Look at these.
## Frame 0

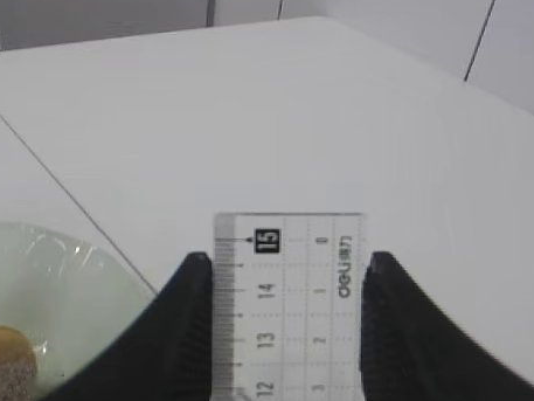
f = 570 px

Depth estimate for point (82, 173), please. around 49.9 cm
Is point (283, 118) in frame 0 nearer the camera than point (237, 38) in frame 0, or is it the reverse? point (283, 118) in frame 0
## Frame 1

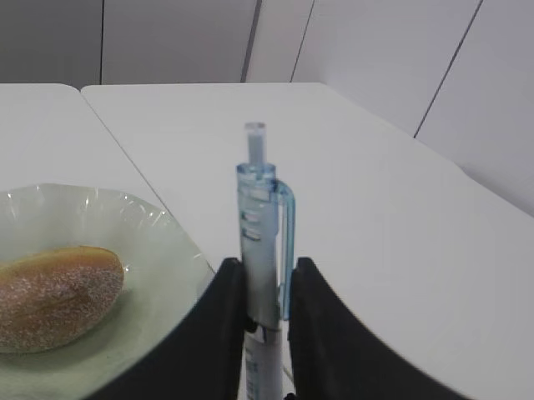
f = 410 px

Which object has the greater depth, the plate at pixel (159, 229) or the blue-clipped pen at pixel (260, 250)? the plate
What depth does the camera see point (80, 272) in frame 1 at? around 29.5 cm
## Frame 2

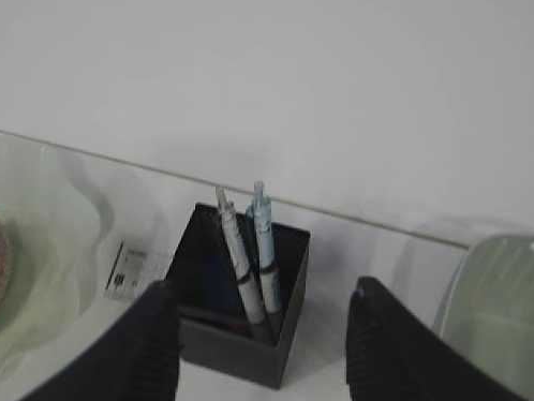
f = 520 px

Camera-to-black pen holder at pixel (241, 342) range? around 28.6 cm
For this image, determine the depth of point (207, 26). around 55.2 cm
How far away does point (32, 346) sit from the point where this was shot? around 36.6 cm
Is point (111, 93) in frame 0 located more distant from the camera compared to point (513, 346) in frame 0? yes
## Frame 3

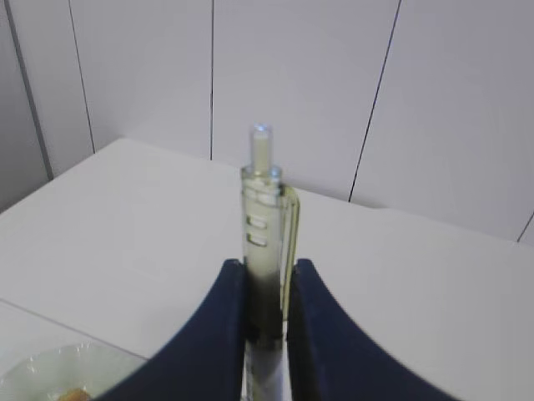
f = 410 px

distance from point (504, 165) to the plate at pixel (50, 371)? around 92.3 cm
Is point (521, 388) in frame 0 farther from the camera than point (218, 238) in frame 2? no
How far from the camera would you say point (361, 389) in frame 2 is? around 10.9 cm
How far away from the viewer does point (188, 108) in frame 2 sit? around 49.6 cm
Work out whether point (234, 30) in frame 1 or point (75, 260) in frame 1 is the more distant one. point (234, 30) in frame 1
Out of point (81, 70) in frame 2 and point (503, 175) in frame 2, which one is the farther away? point (81, 70) in frame 2
